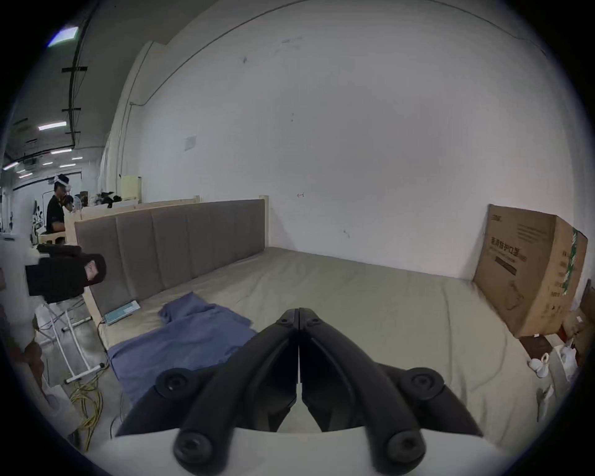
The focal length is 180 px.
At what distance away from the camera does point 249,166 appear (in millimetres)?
1291

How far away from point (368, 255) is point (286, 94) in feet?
4.20

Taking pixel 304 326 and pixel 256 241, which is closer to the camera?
pixel 304 326

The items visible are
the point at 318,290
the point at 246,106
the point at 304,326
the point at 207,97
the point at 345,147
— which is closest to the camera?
the point at 304,326

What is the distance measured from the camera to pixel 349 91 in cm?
84.1

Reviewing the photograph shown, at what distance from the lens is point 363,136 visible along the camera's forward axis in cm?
89.6

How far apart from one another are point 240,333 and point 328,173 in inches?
38.52

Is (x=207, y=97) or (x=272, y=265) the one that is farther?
(x=207, y=97)

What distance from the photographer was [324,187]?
108.0 cm

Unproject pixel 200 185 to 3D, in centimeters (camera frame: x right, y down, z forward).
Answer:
(-100.8, -55.0, 159.9)

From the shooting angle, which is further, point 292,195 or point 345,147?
point 292,195

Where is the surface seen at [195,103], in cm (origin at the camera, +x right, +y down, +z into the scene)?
(-118.5, -156.4, 141.8)

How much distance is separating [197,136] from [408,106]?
193.0 cm

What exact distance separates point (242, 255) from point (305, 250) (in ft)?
1.44

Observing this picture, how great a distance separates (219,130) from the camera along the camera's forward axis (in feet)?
4.42

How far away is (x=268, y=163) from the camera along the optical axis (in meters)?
1.21

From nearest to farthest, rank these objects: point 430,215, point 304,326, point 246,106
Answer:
point 304,326 < point 430,215 < point 246,106

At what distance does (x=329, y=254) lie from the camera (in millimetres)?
1163

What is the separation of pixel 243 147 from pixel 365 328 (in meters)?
1.45

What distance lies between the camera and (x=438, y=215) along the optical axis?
2.640ft

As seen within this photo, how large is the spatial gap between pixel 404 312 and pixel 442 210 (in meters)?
0.66

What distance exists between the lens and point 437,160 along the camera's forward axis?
73.6 centimetres

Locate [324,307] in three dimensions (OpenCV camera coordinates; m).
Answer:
(0.099, 0.253, 0.609)
